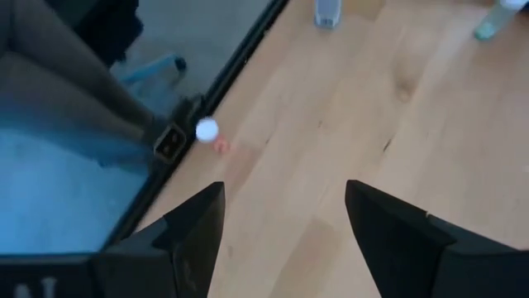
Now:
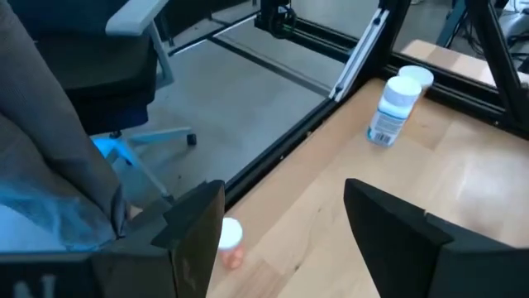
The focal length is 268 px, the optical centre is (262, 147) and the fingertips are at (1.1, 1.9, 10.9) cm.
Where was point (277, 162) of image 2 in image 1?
[241, 66]
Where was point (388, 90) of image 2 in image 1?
out of view
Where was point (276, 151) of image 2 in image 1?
[240, 56]
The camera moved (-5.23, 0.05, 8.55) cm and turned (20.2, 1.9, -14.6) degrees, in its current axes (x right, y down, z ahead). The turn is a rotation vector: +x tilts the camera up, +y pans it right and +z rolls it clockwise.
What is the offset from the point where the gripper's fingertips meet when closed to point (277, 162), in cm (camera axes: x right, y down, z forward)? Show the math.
In image 1: (241, 66)
Lens distortion: small
With the camera's turn undone = (241, 66) rotated by (-20.2, -1.9, 14.6) degrees = (242, 158)
Parallax in x = 242 - 277 = -35 px
Pixels from centre = 242 - 262 = -20 px
Depth = (focal length * move right - pixels from centre * move ahead) / parallax = (268 * (-5.23) - (-20) * 8.55) / (-35) = (-1401.64 - (-171)) / (-35) = -1230.64 / (-35) = 35.2 cm
Right of the camera = (x - centre x) * depth / focal length = (277 - 262) * 35.2 / 268 = 2.0 cm
Down from the camera = (y - centre y) * depth / focal length = (162 - 147) * 35.2 / 268 = 2.0 cm
Offset = (right, down, depth) - fingertips = (2.0, 2.0, 35.2) - (1.1, 1.9, 10.9) = (0.9, 0.1, 24.3) cm
Is that point where the fingertips would close? no
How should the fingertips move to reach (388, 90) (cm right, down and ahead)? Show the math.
In image 1: out of view, so can't triangulate
Depth ≈ 32.2 cm
Right of the camera ≈ 15.3 cm
Down from the camera ≈ -6.8 cm
Offset = (right, down, depth) - fingertips = (15.3, -6.8, 32.2) - (1.1, 1.9, 10.9) = (14.2, -8.7, 21.3) cm
Is that point where the fingertips would close? no
